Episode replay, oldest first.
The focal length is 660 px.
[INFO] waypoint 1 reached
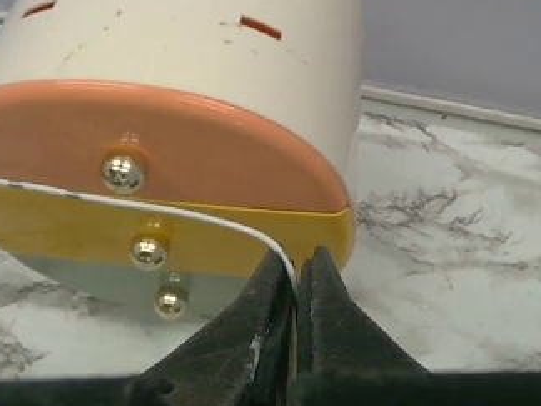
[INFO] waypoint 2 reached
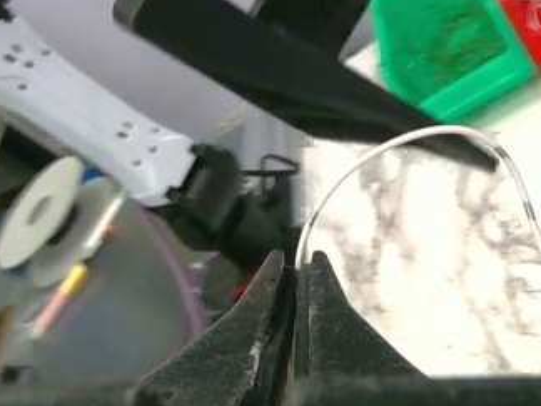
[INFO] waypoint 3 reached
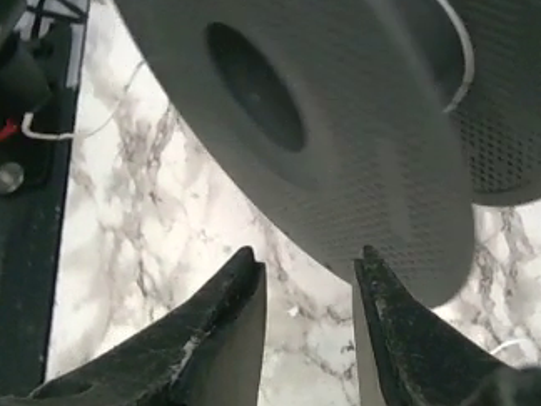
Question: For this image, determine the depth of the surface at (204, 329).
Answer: 0.098 m

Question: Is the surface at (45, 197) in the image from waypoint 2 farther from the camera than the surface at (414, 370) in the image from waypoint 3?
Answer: yes

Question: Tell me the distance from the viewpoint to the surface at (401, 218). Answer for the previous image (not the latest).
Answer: 0.590 m

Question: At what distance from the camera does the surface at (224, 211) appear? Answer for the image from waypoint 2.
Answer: 0.622 m

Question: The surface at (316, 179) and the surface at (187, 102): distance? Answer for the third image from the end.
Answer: 0.075 m

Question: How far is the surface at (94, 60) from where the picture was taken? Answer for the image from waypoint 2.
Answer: 0.888 m

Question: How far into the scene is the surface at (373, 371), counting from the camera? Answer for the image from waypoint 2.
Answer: 0.079 m

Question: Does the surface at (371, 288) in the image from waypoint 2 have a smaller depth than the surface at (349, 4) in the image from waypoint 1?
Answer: no

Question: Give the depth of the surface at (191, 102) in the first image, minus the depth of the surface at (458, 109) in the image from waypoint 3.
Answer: 0.045 m

